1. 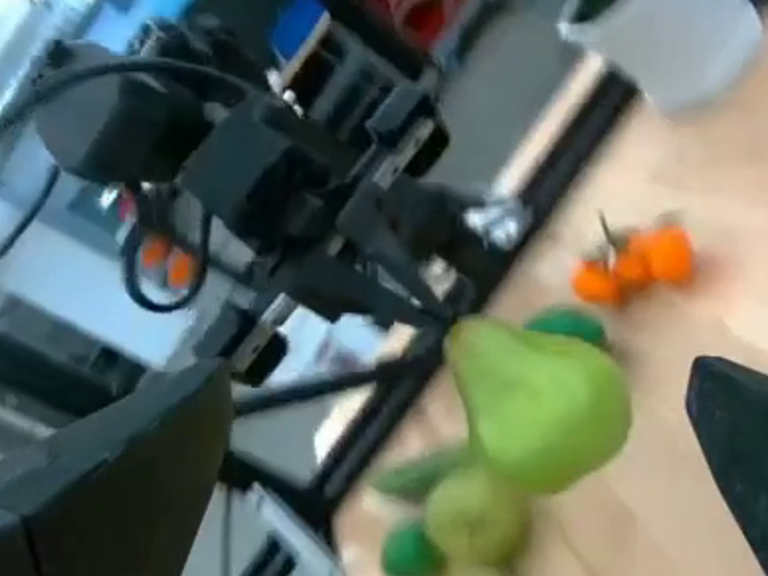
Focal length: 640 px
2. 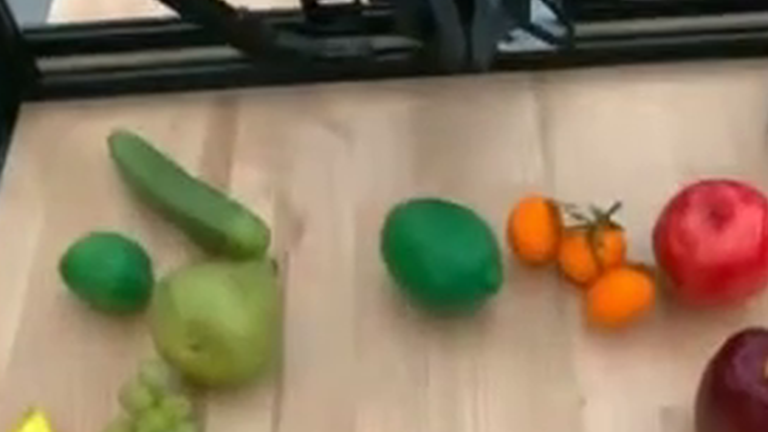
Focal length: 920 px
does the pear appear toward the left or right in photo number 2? Left
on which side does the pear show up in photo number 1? Right
